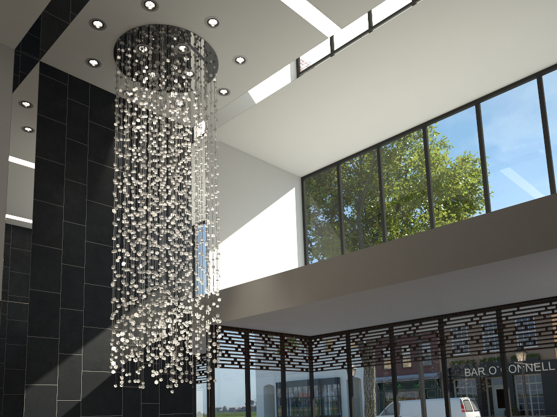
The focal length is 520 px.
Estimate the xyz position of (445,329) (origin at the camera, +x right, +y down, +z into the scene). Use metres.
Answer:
(2.46, 1.75, 7.44)

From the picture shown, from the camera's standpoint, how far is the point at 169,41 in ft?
22.7

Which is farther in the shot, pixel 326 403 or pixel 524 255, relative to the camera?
pixel 326 403

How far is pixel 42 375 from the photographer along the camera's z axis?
5.81 metres

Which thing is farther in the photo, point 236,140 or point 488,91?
point 236,140

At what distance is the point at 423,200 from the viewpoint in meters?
8.42

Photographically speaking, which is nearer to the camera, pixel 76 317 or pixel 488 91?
pixel 76 317

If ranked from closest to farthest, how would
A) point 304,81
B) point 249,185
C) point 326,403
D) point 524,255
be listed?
1. point 524,255
2. point 304,81
3. point 326,403
4. point 249,185

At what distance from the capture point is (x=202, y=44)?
698 centimetres

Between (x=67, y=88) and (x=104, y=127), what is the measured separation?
63 cm

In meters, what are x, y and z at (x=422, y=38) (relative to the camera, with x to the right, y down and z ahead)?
(1.78, -2.03, 7.03)

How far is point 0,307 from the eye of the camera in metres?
5.77

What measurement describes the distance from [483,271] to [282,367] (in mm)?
4386

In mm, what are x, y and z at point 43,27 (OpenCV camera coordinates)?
(-2721, -2022, 6668)

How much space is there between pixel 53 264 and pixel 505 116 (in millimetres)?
6459

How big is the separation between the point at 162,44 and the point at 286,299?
3351 mm

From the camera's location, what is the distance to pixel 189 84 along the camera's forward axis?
7.10m

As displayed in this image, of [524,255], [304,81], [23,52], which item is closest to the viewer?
[524,255]

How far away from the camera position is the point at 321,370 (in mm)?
8795

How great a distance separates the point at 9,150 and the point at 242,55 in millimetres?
3066

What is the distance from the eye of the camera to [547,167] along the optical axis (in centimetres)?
718

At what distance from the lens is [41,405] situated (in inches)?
224

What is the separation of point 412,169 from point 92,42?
4.96 meters
